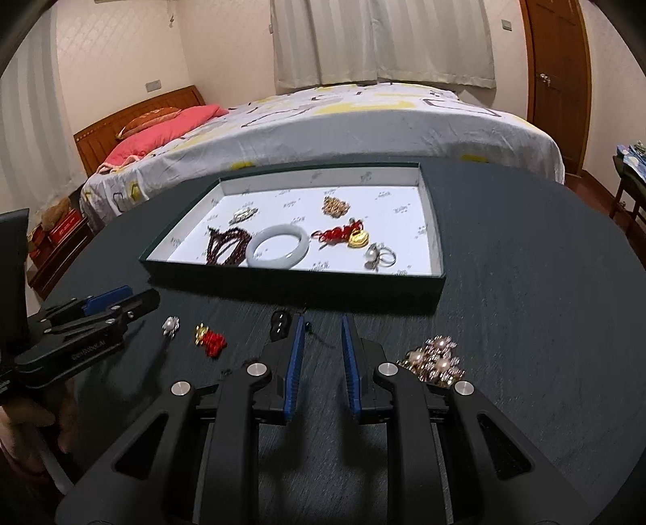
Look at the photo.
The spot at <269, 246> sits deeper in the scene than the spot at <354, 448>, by 16cm.
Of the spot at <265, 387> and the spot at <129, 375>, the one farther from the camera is the spot at <129, 375>.
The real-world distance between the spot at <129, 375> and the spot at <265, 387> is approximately 21cm.
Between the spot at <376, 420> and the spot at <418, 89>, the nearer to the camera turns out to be the spot at <376, 420>.
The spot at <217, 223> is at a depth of 34cm.
